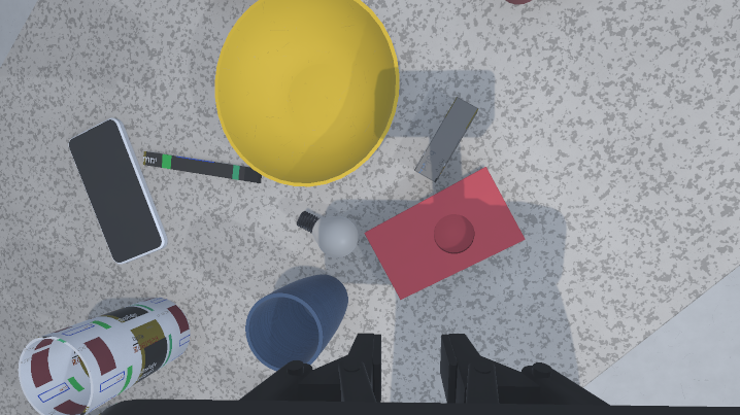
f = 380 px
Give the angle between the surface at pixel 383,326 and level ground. 0°.
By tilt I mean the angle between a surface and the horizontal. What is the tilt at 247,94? 50°.
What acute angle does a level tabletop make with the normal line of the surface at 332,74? 90°.
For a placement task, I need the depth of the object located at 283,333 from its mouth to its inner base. 9.4 centimetres.
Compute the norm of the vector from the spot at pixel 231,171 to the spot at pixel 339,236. 13.8 centimetres.
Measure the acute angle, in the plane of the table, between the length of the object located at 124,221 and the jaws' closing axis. 70°.
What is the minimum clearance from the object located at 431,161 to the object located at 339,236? 7.4 centimetres.
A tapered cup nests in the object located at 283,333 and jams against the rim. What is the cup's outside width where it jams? 5.7 centimetres.
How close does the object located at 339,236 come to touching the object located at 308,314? 2.1 centimetres.
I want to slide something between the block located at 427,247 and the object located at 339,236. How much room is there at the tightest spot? 0.8 centimetres.
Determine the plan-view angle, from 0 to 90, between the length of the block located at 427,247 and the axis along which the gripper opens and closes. 29°.
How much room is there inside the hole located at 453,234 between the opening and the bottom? 0.7 centimetres.
